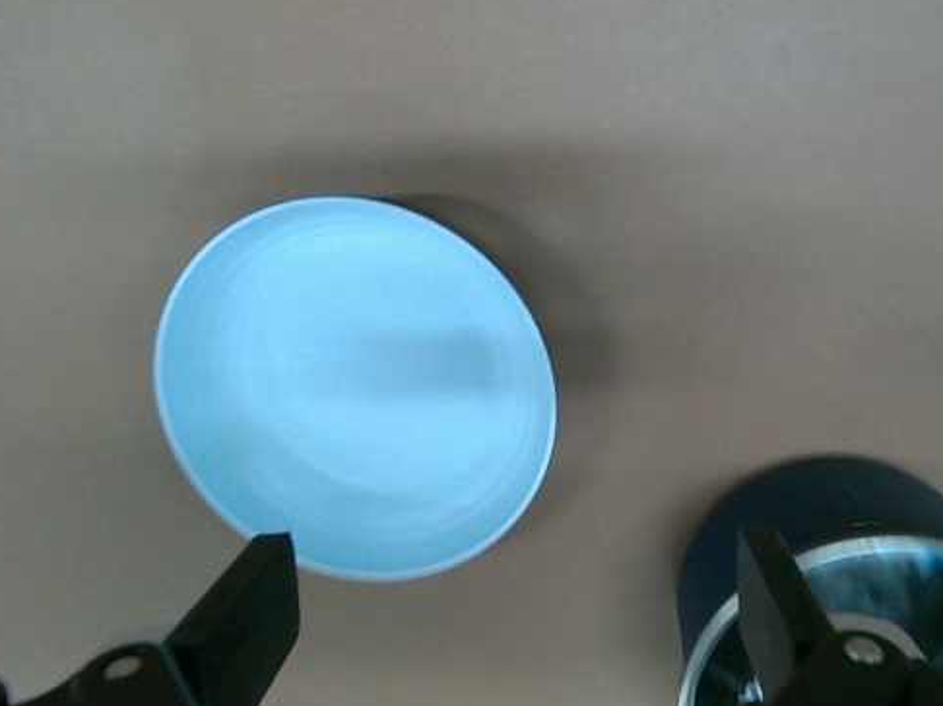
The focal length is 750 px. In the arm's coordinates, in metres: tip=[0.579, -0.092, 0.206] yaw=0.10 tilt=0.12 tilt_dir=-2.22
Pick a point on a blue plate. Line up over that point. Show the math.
Blue plate: pixel (354, 388)
Going straight down, the gripper lands at: (576, 305)
Gap right in the image ≈ -0.114 m
Gap up in the image ≈ -0.045 m
Image right, in the arm's axes = (cos(yaw), sin(yaw)) = (cos(0.10), sin(0.10)) = (0.995, 0.100)
Image up, in the arm's axes = (-sin(yaw), cos(yaw)) = (-0.100, 0.995)
Move = gap right × image right + gap up × image up = -0.114 × (0.995, 0.100) + (-0.045) × (-0.100, 0.995) = (-0.109, -0.056) m
Target = tip + move = (0.579, -0.092) + (-0.109, -0.056) = (0.470, -0.148) m
Length of the move = √((-0.109)² + (-0.056)²) = 0.123 m
Lined up before the move (within 0.02 m)? 0.123 ≥ 0.02, so no
